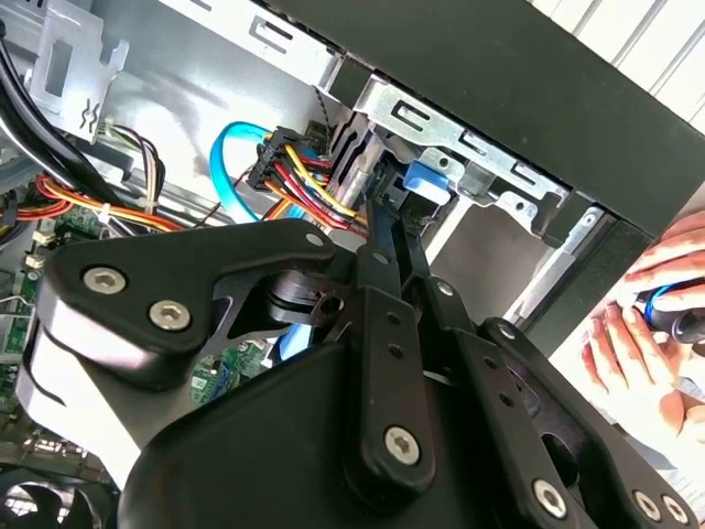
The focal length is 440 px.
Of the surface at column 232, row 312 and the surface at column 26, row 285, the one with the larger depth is the surface at column 26, row 285.
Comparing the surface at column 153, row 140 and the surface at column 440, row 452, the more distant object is the surface at column 153, row 140.
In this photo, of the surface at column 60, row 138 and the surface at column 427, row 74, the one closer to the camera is the surface at column 427, row 74.
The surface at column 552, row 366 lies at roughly 10.8 centimeters from the camera.
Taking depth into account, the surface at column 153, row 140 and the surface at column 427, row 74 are 22.8 centimeters apart.
